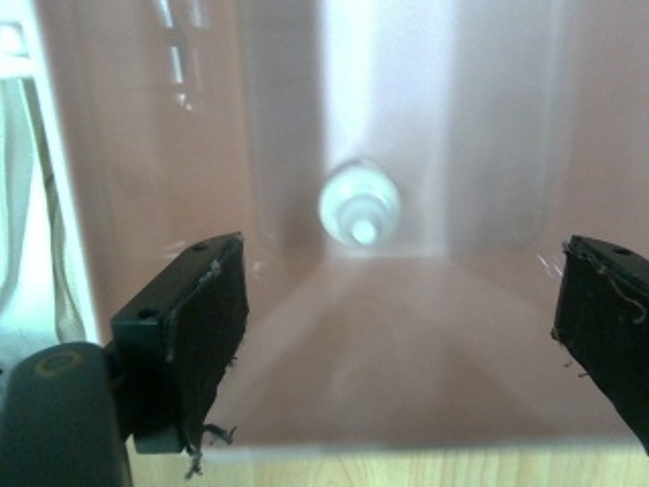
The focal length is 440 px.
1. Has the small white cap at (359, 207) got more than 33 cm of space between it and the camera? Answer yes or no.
no
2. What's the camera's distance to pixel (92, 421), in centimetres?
I'd say 5.6 cm.
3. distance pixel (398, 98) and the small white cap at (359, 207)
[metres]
I get 0.053 m.
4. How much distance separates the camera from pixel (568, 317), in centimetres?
I'd estimate 9.3 cm.
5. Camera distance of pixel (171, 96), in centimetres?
The camera is 20.3 cm from pixel (171, 96).
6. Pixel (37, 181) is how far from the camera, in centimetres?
The camera is 24.6 cm from pixel (37, 181).
